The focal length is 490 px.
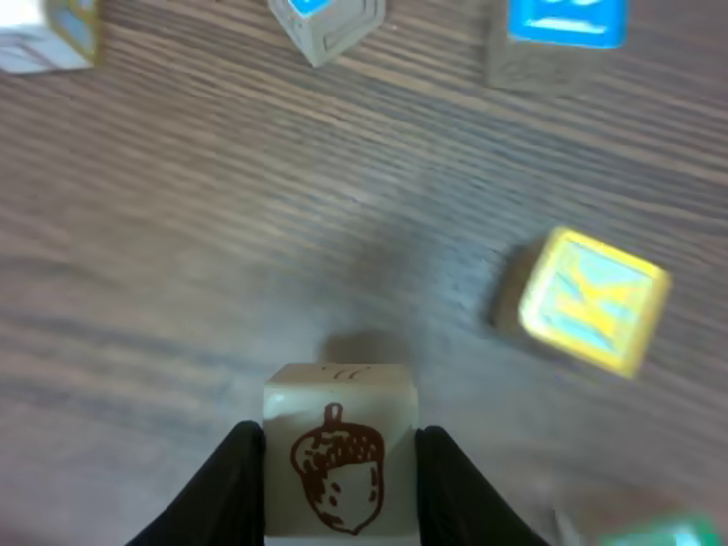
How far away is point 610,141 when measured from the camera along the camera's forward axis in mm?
159

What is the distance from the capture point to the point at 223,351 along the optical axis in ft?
0.52

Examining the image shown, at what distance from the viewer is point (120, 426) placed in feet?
0.51

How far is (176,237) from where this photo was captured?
0.16 meters

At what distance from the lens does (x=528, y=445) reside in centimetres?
15.2

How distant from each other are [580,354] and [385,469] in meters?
0.06

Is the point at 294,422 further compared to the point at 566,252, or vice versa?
the point at 566,252

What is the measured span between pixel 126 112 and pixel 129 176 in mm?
22

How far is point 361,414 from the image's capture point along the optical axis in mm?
92

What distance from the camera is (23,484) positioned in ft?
0.51

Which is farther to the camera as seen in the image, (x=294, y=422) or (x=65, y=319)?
(x=65, y=319)

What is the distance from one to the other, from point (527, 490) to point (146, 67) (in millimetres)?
186

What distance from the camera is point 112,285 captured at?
16.0cm

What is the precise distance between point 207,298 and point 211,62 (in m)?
0.08

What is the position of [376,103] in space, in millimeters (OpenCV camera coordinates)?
(4, -56, 162)

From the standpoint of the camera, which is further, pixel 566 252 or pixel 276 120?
pixel 276 120

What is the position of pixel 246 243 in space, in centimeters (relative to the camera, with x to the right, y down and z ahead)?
(-3.8, -1.0, 16.0)

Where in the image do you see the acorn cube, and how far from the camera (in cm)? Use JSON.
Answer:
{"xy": [340, 452], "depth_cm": 9.2}
